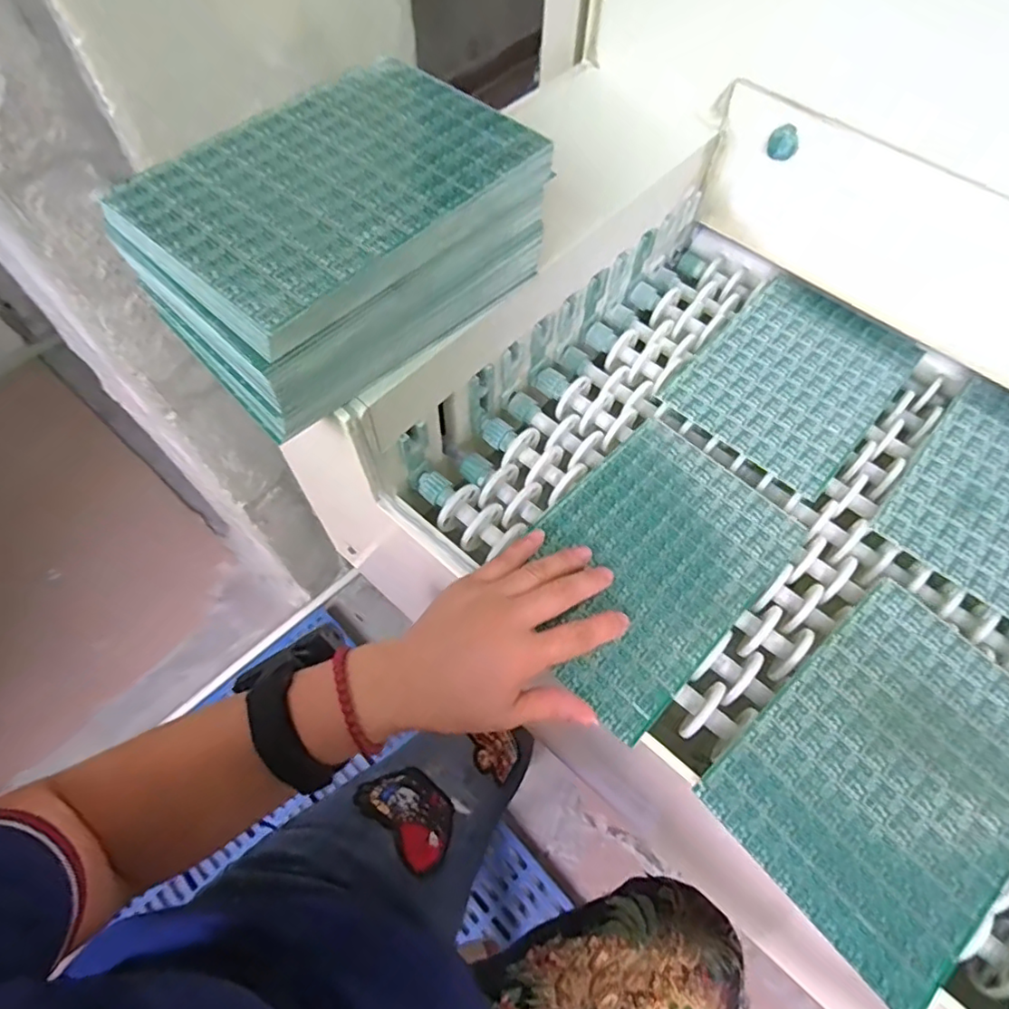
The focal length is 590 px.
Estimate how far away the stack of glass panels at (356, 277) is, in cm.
34.9
